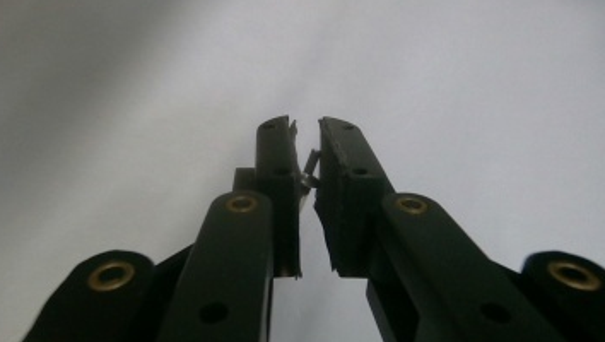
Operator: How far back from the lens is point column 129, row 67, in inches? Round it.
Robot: 6 in
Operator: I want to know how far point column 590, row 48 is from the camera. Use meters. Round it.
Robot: 0.23 m
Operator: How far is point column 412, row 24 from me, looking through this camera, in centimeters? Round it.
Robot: 20 cm
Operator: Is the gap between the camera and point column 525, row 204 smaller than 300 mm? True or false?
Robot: true
